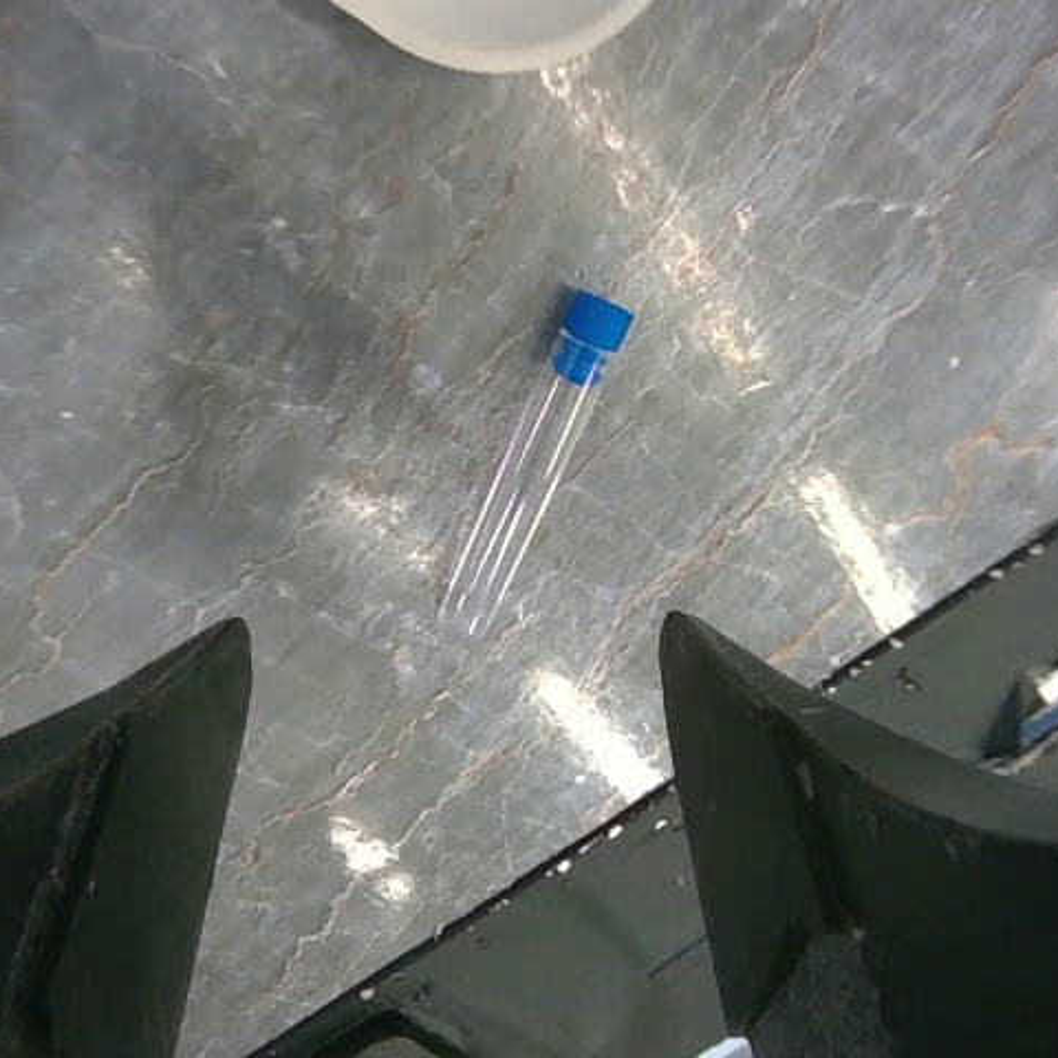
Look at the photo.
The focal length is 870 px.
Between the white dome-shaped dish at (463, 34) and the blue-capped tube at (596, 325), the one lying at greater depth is the blue-capped tube.
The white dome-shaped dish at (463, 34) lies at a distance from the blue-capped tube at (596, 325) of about 6 cm.
